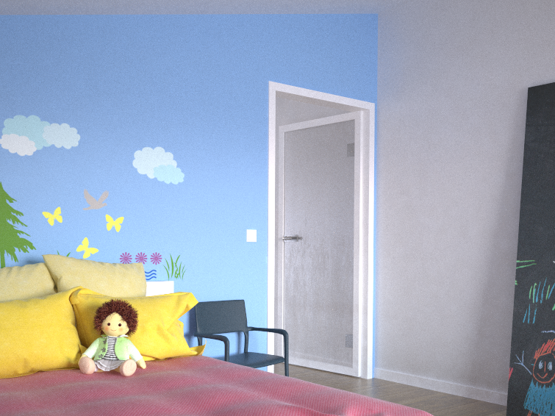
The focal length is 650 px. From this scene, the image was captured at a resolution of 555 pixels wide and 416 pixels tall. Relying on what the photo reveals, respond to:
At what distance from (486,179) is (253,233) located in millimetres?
1576

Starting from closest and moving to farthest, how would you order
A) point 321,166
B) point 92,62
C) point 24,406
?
point 24,406, point 92,62, point 321,166

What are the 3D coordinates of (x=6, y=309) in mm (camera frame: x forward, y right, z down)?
(2727, -1140, 426)

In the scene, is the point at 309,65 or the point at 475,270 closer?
the point at 475,270

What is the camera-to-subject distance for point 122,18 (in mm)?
3806

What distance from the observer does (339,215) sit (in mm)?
5214

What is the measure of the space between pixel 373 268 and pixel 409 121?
1141 mm

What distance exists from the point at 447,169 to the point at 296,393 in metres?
2.62

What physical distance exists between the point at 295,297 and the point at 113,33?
2706mm

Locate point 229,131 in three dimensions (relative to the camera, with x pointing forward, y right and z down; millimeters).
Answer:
(4238, -307, -490)

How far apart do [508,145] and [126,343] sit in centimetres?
274

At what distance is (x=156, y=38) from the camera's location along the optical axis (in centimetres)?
394

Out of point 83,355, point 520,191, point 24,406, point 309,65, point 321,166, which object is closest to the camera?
point 24,406

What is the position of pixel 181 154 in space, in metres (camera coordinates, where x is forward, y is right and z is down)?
(4.00, -0.59, -0.32)

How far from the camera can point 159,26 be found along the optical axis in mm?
3954

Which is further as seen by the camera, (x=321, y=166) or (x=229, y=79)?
(x=321, y=166)

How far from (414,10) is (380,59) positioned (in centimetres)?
43

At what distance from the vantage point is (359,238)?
5.03 m

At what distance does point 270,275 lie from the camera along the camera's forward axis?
14.4ft

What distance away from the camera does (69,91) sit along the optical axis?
3.59 m

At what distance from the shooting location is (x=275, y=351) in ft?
19.6

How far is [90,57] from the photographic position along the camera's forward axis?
3.67m

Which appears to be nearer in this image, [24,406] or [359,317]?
[24,406]
